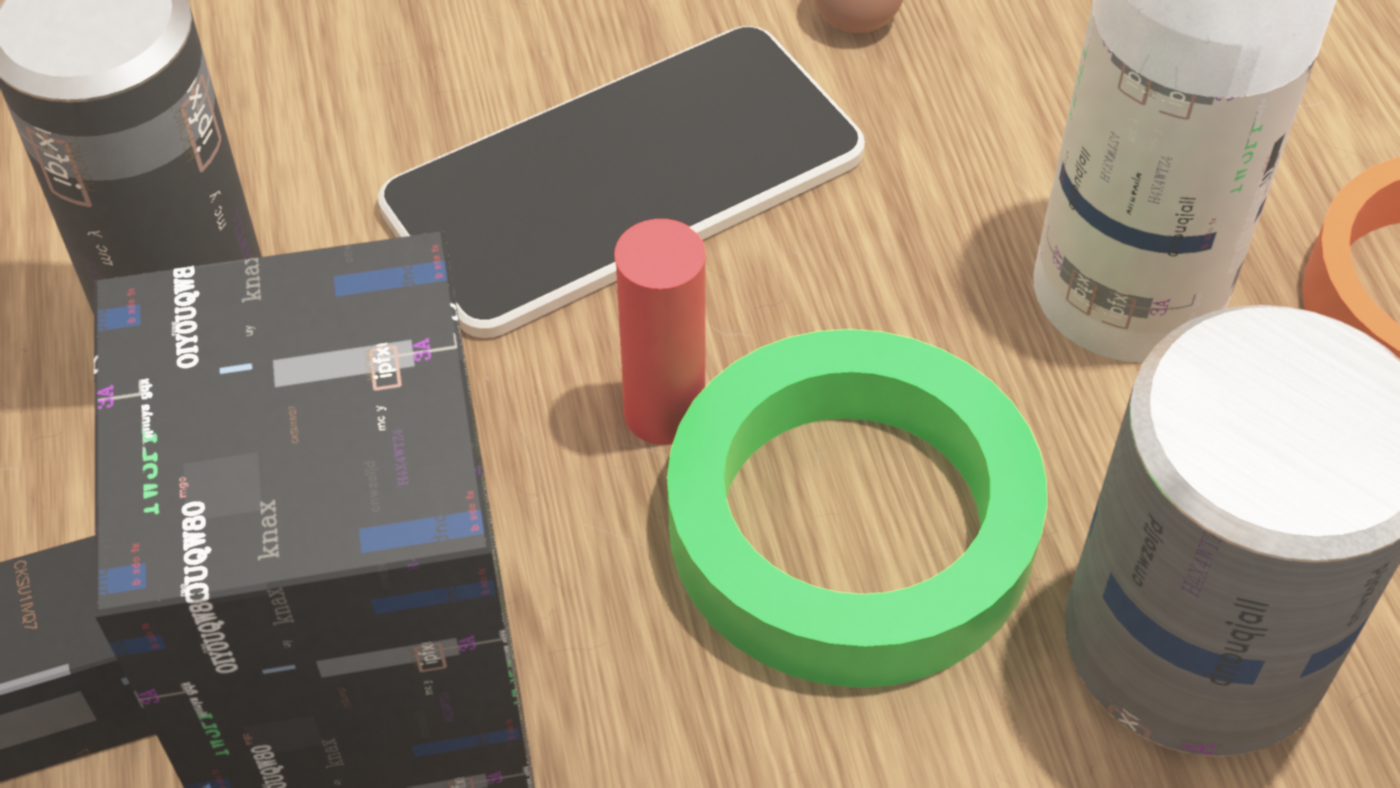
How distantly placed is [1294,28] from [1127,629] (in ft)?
0.525

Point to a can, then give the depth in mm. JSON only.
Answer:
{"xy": [1239, 529], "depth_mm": 432}

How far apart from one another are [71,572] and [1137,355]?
0.321 m

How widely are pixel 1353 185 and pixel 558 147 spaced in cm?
25.9

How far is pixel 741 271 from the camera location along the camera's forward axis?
61.8cm

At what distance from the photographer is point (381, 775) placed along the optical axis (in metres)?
0.374

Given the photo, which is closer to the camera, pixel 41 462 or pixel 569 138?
pixel 41 462

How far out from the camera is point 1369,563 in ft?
1.433

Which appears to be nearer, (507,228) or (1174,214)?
(1174,214)

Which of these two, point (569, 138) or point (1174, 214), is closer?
point (1174, 214)

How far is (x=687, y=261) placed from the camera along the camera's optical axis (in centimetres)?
52.3

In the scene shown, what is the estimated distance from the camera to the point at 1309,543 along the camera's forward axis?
43.0 centimetres

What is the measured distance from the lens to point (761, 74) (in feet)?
2.166

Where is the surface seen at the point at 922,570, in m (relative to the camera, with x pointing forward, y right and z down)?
(0.552, 0.065, 0.051)

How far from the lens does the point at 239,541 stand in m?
0.317

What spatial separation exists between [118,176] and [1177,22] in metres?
0.281

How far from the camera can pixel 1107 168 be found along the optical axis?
540 millimetres

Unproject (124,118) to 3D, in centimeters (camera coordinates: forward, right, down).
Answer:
(49.2, -14.9, -7.1)
